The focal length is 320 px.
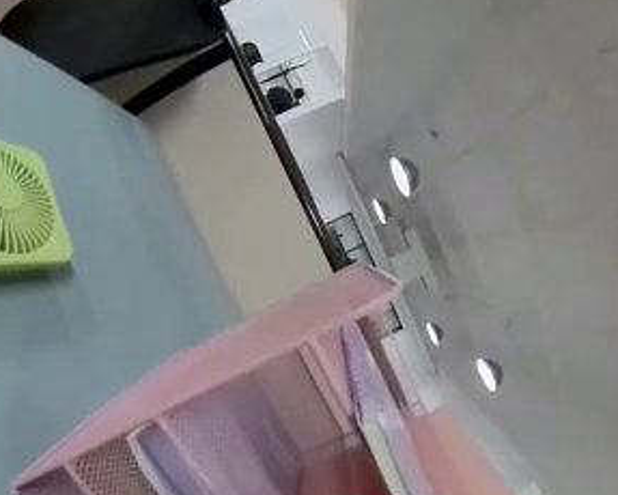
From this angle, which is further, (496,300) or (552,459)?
(496,300)

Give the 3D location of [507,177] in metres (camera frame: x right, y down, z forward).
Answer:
(2.556, -1.062, 3.940)

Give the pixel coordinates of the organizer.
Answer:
[218,425]

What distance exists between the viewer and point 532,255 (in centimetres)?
382.1

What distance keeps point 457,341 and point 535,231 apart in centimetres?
359.3

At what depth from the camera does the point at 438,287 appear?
22.059 feet

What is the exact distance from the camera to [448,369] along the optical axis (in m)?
6.43

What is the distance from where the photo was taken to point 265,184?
0.76 meters

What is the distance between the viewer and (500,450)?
378.2 centimetres

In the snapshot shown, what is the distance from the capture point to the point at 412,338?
7491 mm

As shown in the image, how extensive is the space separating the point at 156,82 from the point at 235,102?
0.21 m

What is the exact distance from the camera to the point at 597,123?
7.685ft

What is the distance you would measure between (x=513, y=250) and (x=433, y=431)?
478.8cm

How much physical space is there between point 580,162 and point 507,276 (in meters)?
2.35

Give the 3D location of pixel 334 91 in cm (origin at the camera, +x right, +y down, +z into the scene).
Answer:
(35.3, -253.9, 531.9)

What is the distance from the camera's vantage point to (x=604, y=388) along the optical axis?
9.227 ft

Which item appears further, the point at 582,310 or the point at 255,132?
the point at 582,310
